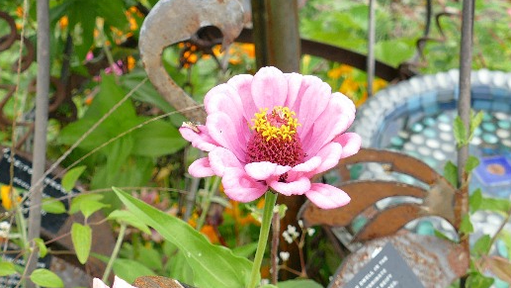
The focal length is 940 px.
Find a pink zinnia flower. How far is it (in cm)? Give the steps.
Location: (275, 136)
Opposite edges: (179, 131), (359, 138)
Size in pixels = √((359 − 179)² + (138 − 131)²) = 180 px
Physical size ≈ 10.7 cm
Depth = focal length × physical size / size in pixels = 940 × 10.7 / 180 = 55.9 cm
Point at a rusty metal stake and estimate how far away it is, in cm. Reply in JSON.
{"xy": [43, 10], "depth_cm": 79.6}
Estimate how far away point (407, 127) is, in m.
1.246
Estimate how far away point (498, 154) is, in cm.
118.3
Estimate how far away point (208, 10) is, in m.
0.700
